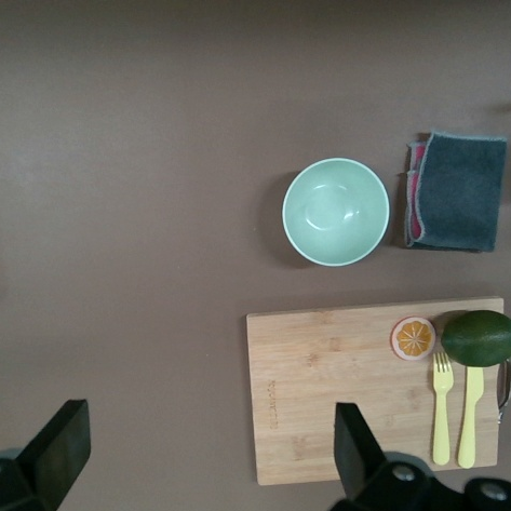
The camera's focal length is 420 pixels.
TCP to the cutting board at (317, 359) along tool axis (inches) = 14.2
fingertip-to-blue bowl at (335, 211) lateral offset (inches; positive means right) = 4.9
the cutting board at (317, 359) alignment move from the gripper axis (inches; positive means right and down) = 4.3, 4.3
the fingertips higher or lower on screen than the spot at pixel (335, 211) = lower
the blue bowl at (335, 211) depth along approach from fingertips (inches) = 13.9
